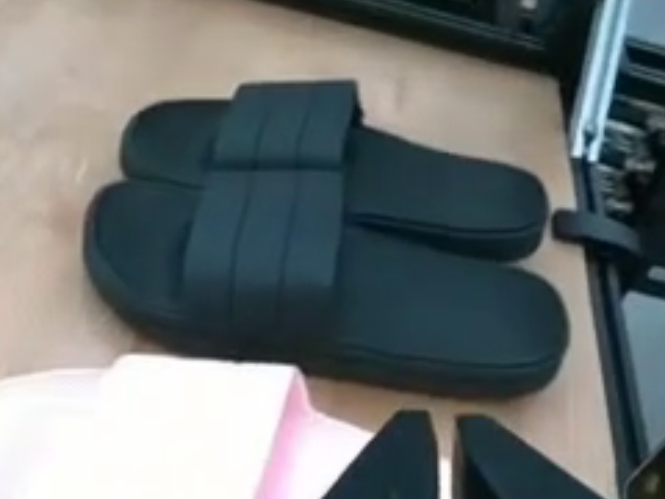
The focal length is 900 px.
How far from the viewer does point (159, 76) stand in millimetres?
594

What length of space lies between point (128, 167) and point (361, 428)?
0.620ft

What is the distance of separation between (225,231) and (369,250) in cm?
8.7

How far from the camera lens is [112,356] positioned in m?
0.41

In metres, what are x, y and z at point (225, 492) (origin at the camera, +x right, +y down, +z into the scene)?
(-0.035, 0.080, 0.291)

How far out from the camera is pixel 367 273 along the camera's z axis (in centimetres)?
44.5

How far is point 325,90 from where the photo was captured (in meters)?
0.50

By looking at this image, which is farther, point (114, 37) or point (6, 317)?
point (114, 37)

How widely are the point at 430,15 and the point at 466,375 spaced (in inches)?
15.05

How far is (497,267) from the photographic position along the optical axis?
466 millimetres

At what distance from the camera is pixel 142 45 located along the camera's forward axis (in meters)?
0.62

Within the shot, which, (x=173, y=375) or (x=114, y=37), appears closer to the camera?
(x=173, y=375)

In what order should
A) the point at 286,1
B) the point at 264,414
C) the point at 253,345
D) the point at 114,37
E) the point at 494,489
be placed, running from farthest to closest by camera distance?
the point at 286,1
the point at 114,37
the point at 253,345
the point at 264,414
the point at 494,489

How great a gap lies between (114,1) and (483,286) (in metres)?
0.36

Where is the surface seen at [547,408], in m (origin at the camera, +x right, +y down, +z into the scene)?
(0.106, 0.079, 0.435)

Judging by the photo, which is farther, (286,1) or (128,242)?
(286,1)

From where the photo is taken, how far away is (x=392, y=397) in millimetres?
421

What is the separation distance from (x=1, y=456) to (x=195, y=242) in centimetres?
12.4

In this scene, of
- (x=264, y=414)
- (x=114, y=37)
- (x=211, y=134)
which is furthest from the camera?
(x=114, y=37)

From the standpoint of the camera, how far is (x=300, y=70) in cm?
63.7

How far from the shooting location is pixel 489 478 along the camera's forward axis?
86 millimetres

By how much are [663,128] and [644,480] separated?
0.43m

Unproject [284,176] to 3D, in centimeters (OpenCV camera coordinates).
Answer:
(-2.3, -3.5, 43.8)
